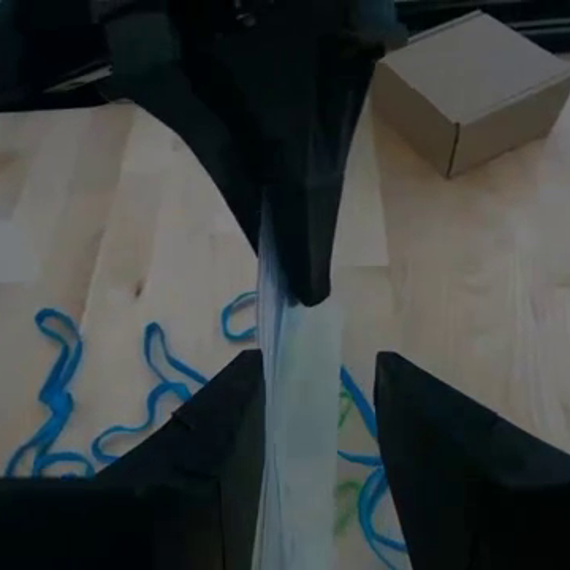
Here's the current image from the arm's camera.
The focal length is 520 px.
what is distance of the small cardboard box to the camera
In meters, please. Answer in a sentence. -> The range from the camera to the small cardboard box is 0.369 m.
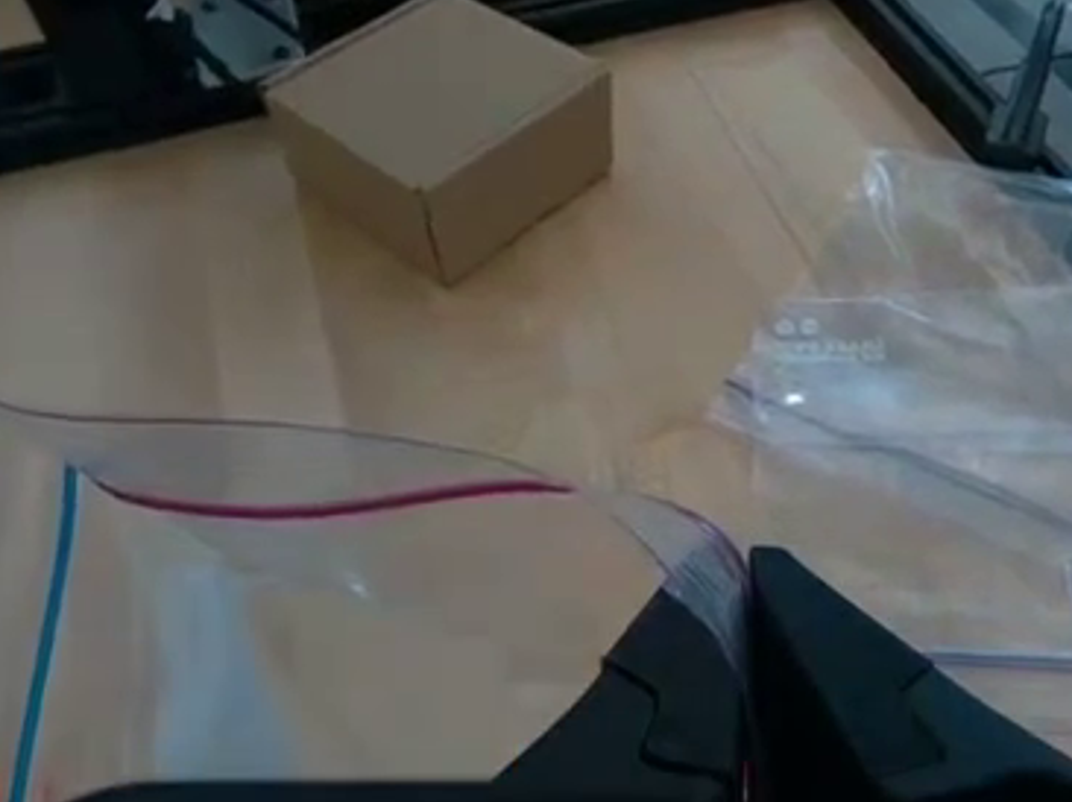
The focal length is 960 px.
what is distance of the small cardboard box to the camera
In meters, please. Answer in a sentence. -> The range from the camera to the small cardboard box is 0.380 m.
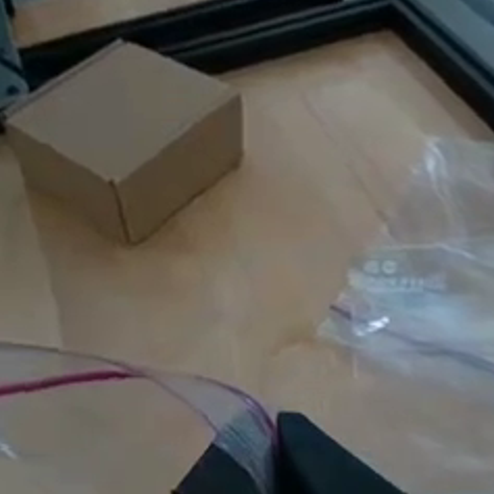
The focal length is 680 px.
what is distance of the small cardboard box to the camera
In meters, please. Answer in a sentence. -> The range from the camera to the small cardboard box is 0.389 m.
